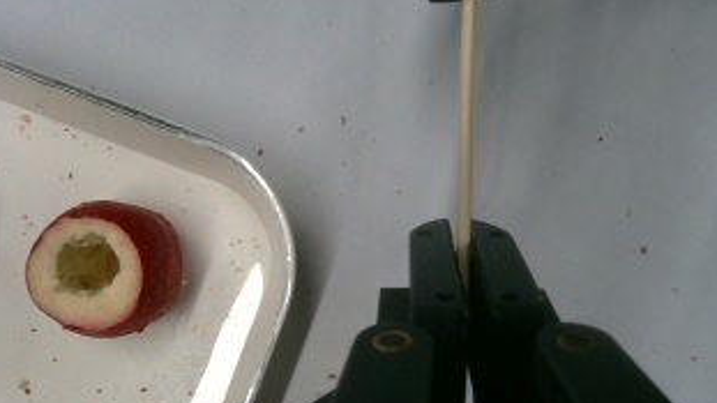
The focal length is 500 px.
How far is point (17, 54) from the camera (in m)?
0.13
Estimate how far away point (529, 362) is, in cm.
7.3
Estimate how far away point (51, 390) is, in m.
0.12
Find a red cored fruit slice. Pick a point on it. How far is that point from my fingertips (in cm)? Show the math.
Where the fingertips would meet: at (446, 266), depth ~ 11.4 cm
Red cored fruit slice: at (107, 256), depth ~ 11.2 cm
Ahead = object depth - fingertip depth = 11.2 - 11.4 = -0.2 cm
Right of the fingertips ~ -7.6 cm
Down from the fingertips ~ -0.2 cm
Distance = sqrt(ahead**2 + right**2 + down**2) = sqrt((-0.2)**2 + (-7.6)**2 + (-0.2)**2) = 7.6 cm
